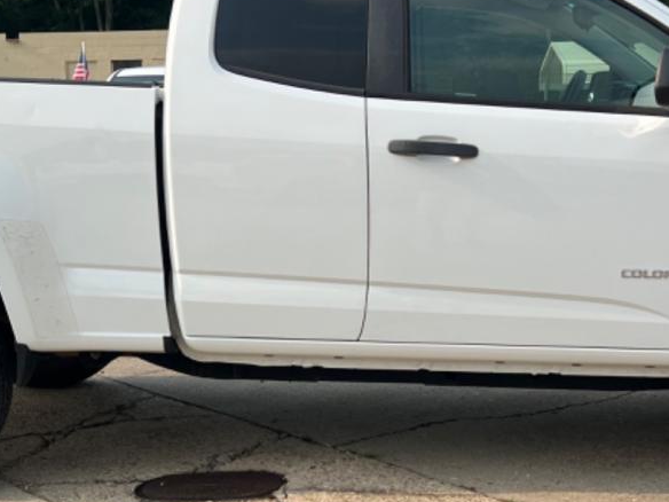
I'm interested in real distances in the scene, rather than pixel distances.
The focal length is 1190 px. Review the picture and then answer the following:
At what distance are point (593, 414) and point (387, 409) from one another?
1.04 meters

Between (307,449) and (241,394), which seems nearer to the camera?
(307,449)

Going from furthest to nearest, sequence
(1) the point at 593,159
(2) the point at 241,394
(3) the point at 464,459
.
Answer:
(2) the point at 241,394 > (3) the point at 464,459 > (1) the point at 593,159

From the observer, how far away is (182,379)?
6.82m

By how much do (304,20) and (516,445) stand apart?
214 cm

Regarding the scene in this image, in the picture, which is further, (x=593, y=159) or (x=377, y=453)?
(x=377, y=453)

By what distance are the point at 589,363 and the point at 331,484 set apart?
1.15 m

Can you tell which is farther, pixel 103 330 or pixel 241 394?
pixel 241 394

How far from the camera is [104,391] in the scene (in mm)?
6524

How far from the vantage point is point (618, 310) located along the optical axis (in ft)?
14.6

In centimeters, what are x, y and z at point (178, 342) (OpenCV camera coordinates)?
(-60, 35, 461)

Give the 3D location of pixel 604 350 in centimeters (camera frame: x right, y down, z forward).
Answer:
(102, 38, 447)

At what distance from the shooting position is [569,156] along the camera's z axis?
4.34m

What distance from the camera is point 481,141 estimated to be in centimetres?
437

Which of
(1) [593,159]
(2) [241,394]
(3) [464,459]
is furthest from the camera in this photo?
(2) [241,394]

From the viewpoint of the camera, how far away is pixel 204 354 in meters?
4.62

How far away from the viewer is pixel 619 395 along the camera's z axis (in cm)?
630

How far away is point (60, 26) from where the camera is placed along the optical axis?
53.7m

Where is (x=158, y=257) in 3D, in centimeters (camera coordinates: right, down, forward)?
(-66, 3, 453)

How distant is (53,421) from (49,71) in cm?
3967

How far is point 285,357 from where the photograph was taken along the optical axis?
4.60 meters

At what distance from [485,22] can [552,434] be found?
203 centimetres

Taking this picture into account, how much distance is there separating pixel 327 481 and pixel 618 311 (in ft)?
4.51
